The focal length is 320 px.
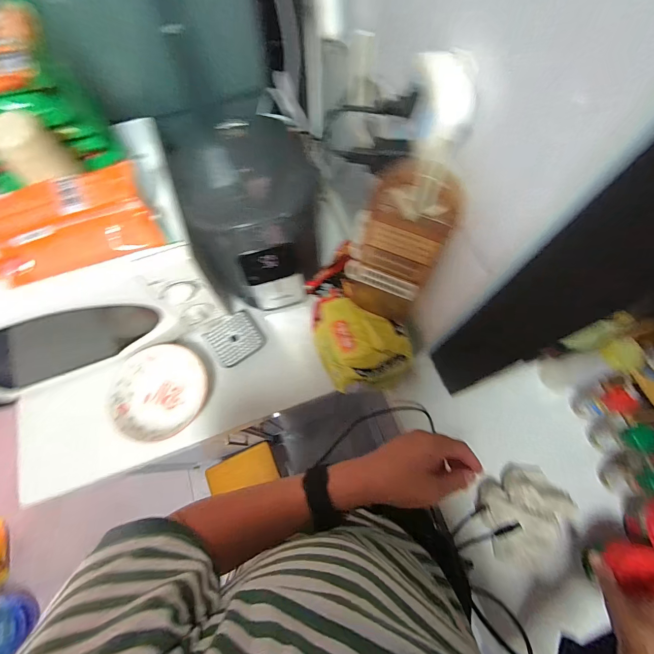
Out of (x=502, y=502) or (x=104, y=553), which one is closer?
(x=104, y=553)

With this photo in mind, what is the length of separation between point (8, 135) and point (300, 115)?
1.352ft

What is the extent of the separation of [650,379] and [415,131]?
0.59m

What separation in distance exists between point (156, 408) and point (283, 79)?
0.65m

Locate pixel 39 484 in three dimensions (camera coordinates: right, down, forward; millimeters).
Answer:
(-553, 302, 620)

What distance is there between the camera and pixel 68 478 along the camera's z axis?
0.64m

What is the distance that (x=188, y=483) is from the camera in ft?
4.21

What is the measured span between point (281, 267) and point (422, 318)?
23.8 centimetres

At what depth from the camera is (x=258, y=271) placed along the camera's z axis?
49.1 cm

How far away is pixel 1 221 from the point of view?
0.44 metres

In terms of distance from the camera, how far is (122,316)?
2.216 feet

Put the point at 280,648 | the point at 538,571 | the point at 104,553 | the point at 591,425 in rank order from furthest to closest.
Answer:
1. the point at 591,425
2. the point at 538,571
3. the point at 104,553
4. the point at 280,648

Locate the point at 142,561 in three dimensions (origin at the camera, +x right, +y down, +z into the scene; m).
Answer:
(-0.121, 0.153, 0.211)

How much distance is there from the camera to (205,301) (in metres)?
0.57

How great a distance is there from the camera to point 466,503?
0.58 meters

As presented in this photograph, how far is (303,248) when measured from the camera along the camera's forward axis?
607 millimetres

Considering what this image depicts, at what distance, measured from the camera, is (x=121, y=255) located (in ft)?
1.55

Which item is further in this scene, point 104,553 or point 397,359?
point 397,359

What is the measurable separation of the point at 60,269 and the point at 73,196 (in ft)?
0.34

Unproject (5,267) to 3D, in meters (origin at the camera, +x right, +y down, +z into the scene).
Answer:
(-0.435, -0.081, 0.438)

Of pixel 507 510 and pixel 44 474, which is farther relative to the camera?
pixel 44 474

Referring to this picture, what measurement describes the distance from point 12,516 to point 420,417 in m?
1.85

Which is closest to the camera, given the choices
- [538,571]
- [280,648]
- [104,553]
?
[280,648]
